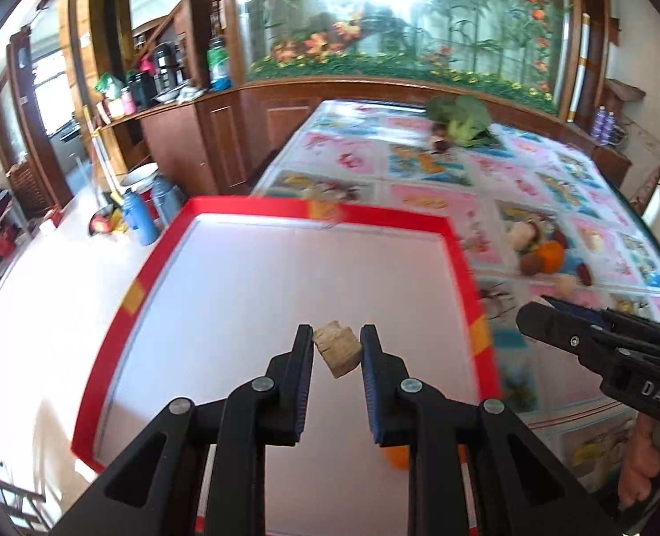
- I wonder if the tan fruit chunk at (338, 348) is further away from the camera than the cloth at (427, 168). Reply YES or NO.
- NO
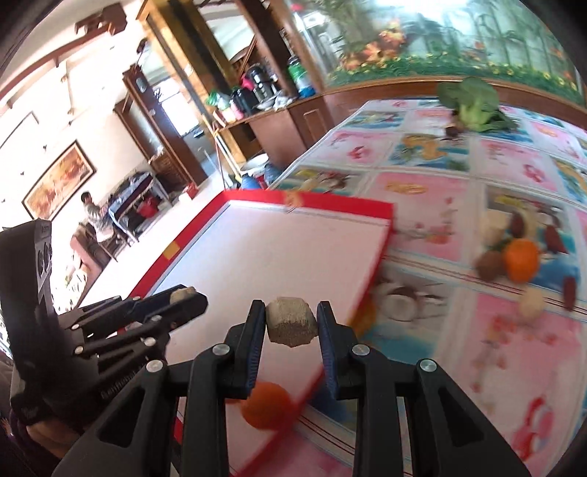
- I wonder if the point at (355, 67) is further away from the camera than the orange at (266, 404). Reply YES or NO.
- YES
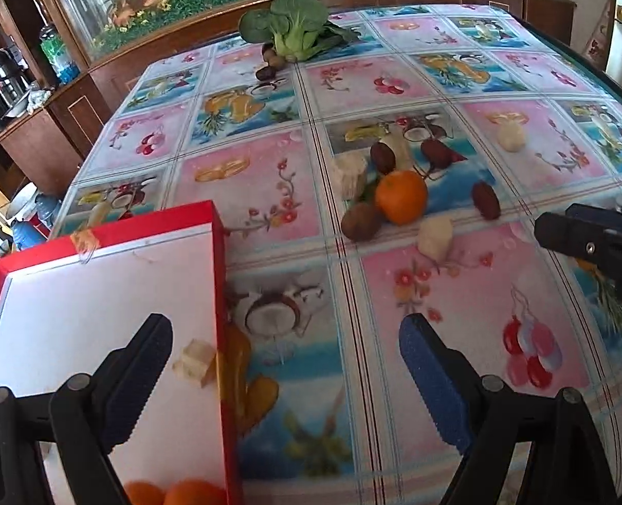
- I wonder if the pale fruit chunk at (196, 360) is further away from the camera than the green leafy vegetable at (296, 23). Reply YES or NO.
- NO
